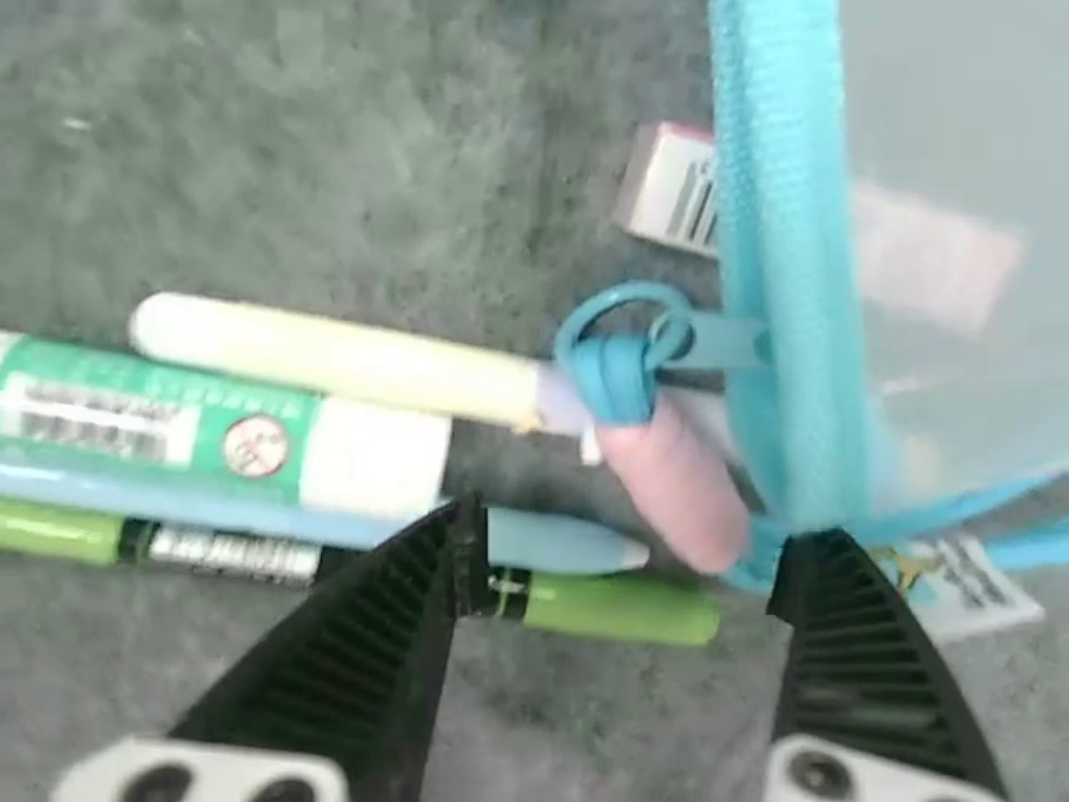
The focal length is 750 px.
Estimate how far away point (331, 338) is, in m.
0.122
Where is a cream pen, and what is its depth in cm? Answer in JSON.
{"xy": [336, 360], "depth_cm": 12.1}
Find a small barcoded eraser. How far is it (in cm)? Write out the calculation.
Pixel: (675, 184)
Endpoints: (664, 122), (664, 244)
Span in pixels = 244 - 122 = 122 px
Real span ≈ 1.8 cm
Depth = focal length * real span / span in pixels = 750 * 1.8 / 122 = 11.1 cm
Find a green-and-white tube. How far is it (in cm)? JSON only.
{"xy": [217, 441], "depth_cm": 11.9}
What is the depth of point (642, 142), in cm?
11.9
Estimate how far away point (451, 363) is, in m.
0.126
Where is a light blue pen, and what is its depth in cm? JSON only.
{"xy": [550, 542], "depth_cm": 14.8}
